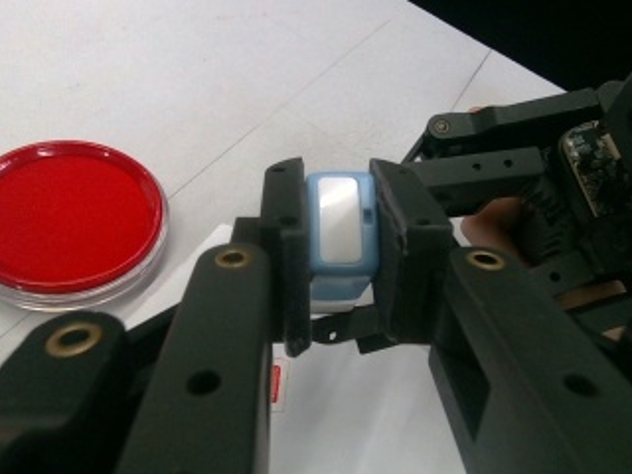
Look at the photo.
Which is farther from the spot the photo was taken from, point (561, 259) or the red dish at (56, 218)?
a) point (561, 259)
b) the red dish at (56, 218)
b) the red dish at (56, 218)

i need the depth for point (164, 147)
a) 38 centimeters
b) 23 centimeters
b) 23 centimeters

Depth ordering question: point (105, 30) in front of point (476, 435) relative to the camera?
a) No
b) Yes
a) No

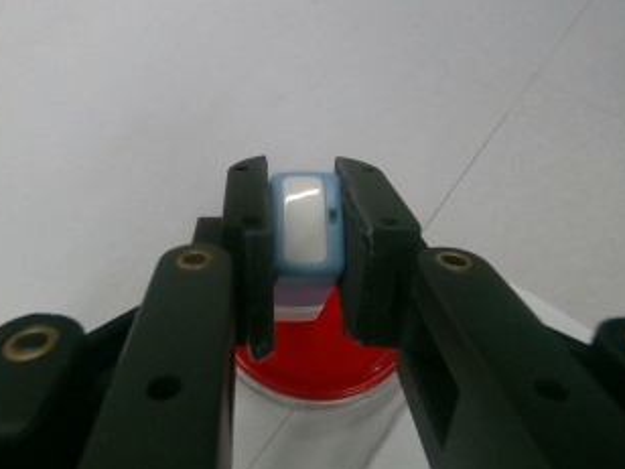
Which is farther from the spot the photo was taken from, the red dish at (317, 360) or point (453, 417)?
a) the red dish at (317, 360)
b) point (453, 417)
a) the red dish at (317, 360)

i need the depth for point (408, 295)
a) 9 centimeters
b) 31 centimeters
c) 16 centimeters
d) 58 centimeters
a) 9 centimeters

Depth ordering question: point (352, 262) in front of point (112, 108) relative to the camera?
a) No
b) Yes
b) Yes

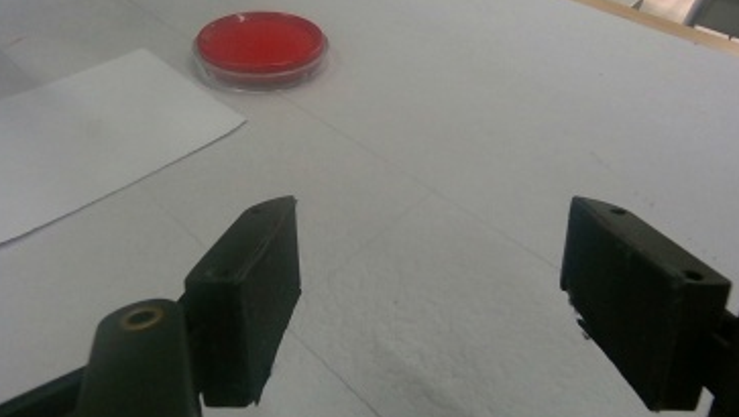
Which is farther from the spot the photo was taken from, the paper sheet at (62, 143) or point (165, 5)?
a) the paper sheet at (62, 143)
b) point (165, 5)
b) point (165, 5)

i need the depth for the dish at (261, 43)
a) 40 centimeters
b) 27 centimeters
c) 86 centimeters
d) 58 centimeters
b) 27 centimeters

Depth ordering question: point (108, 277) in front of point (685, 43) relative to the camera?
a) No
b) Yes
b) Yes

